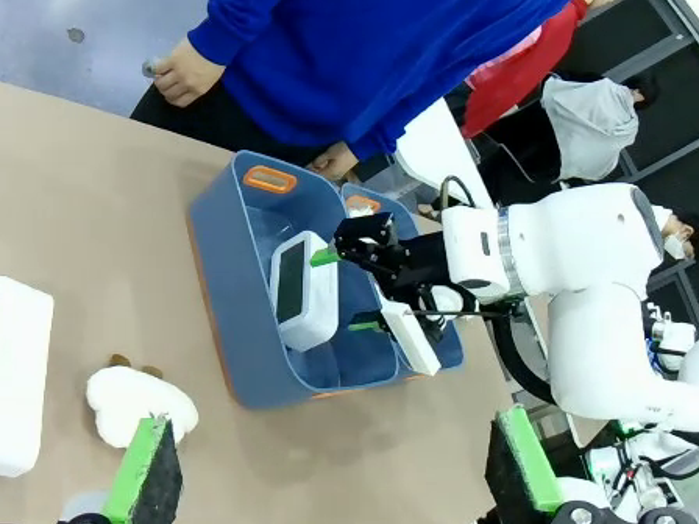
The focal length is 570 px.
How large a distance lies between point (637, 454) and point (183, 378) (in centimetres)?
191.0

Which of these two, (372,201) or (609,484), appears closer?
(372,201)

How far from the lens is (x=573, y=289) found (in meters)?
0.473

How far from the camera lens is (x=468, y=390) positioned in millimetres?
1004

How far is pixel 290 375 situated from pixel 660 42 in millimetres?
5091

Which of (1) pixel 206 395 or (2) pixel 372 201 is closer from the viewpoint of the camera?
(1) pixel 206 395

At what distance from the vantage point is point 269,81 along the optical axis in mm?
802

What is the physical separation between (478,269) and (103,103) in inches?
66.26

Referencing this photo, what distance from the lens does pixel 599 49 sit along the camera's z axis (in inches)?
181.88

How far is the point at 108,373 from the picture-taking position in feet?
1.402

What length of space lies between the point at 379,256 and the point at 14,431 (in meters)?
0.357

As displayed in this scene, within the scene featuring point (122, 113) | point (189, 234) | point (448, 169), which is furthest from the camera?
point (122, 113)

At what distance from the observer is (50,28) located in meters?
1.681

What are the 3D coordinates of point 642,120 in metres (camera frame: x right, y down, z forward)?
(2.553, -1.241, 4.389)

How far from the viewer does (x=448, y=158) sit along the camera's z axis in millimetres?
1586

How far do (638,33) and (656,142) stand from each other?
1.034 meters

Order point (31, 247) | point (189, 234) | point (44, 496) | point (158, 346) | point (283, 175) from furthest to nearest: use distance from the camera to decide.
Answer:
point (283, 175) → point (189, 234) → point (158, 346) → point (31, 247) → point (44, 496)

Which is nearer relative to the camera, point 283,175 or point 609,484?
point 283,175

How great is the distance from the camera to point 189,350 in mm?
550

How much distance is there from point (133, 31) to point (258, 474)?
6.603 feet

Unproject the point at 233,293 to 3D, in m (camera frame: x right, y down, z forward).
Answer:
(-0.119, 0.032, 0.568)

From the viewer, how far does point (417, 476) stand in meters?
0.759

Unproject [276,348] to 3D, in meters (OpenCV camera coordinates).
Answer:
(-0.067, 0.080, 0.519)
